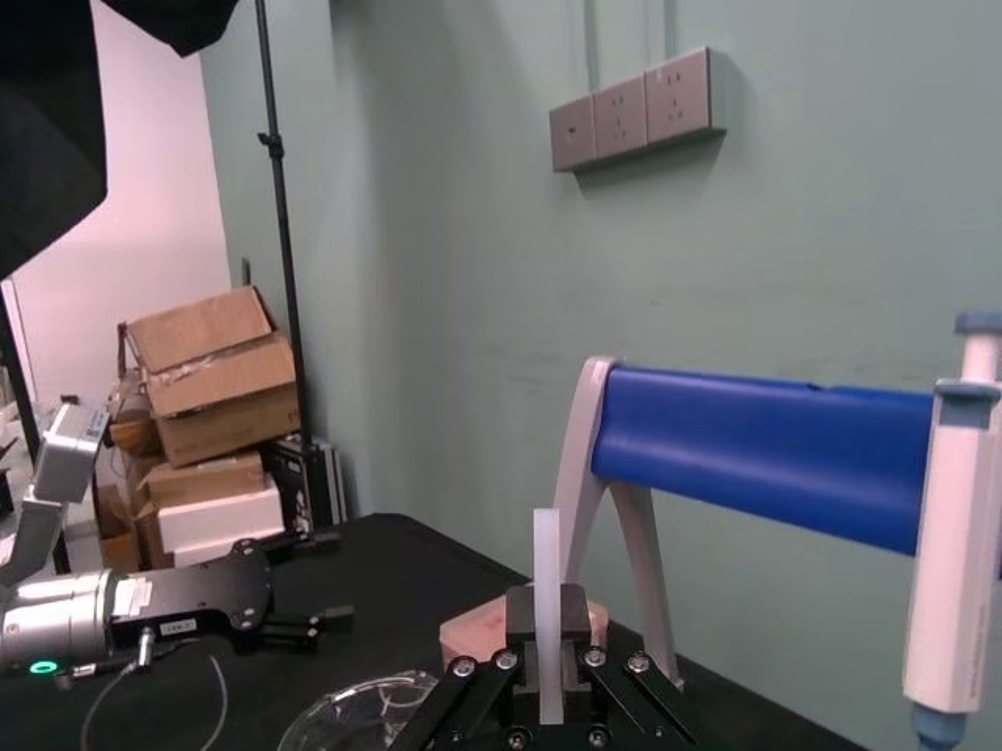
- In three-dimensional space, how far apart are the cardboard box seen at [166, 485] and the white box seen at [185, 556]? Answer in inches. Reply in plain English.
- Just about 8 in.
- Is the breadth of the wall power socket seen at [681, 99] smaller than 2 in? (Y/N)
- N
